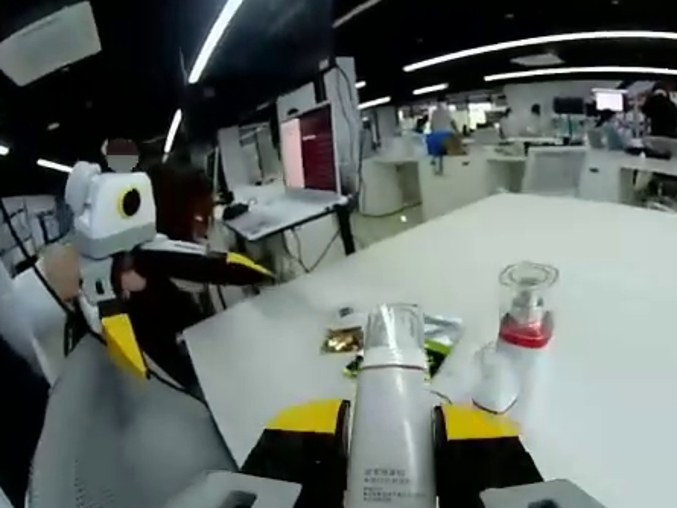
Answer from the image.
Prompt: So how far away from us is the surface at (390, 368) in this picture? (Unit: mm)
Response: 116 millimetres

Prompt: Tell me the distance from the viewpoint to the surface at (519, 201). (Unit: mm)
Response: 976 millimetres

Prompt: what's the real distance the surface at (265, 297) to the surface at (613, 169)
(Unit: mm)
Response: 2340 millimetres

Prompt: Out of the surface at (518, 469) and the surface at (297, 336), which one is the farther away?
Response: The surface at (297, 336)

Prompt: What distance is the surface at (546, 250) from the camera at? (Unit: mm)
Response: 580 millimetres

